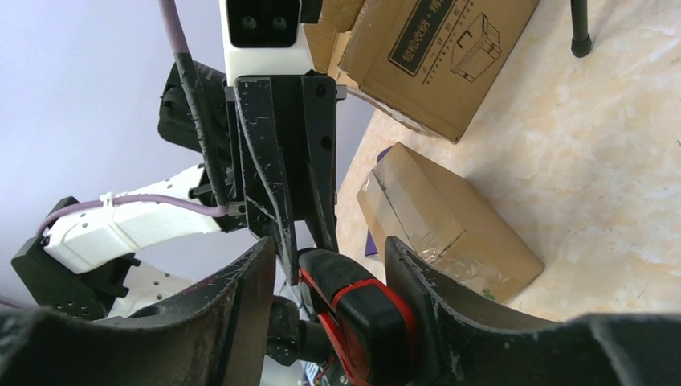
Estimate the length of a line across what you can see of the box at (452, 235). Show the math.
True span ≈ 21.1 cm
Edges: (363, 185), (533, 280)
Apparent span = sqrt((533 - 363)^2 + (280 - 185)^2) = 195 px
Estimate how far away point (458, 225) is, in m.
0.290
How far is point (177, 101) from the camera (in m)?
0.277
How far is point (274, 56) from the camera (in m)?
0.223
